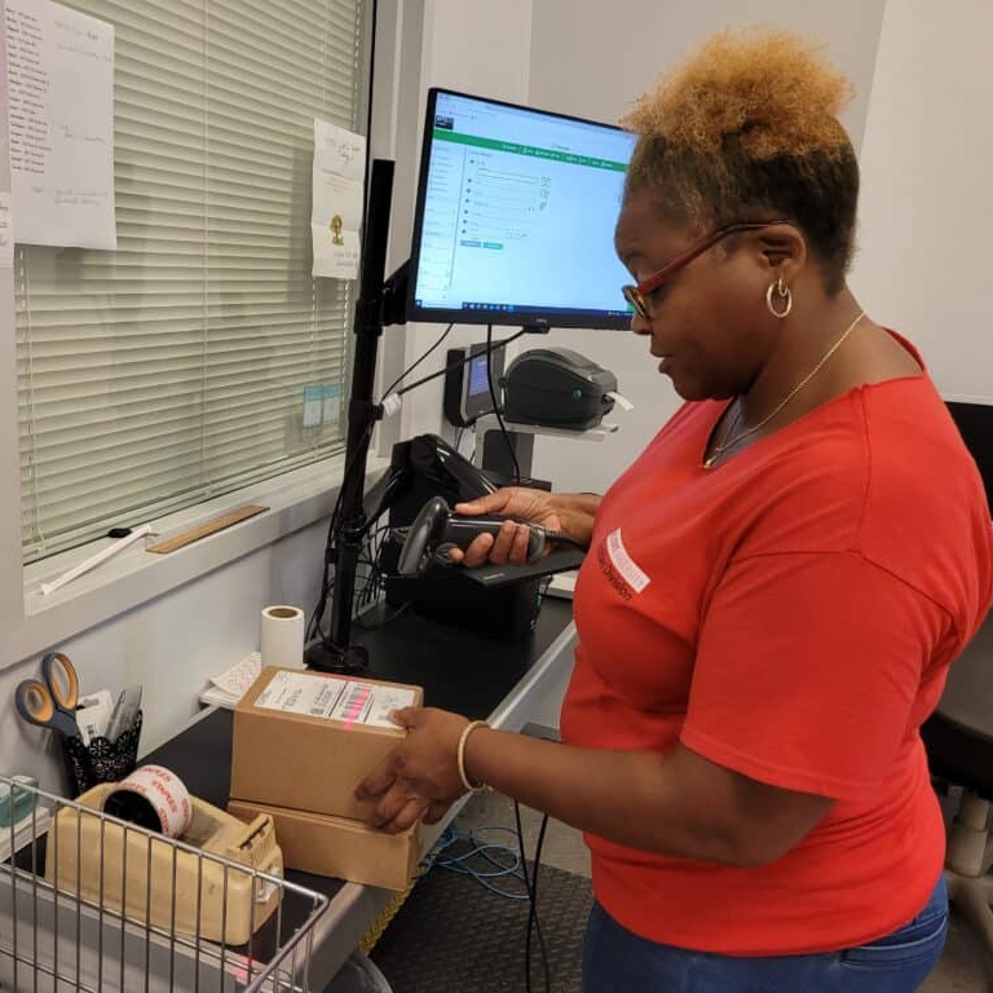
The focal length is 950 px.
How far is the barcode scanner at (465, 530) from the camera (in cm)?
136.6
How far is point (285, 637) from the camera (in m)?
1.466
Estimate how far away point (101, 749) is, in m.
1.199
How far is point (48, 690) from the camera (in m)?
1.163
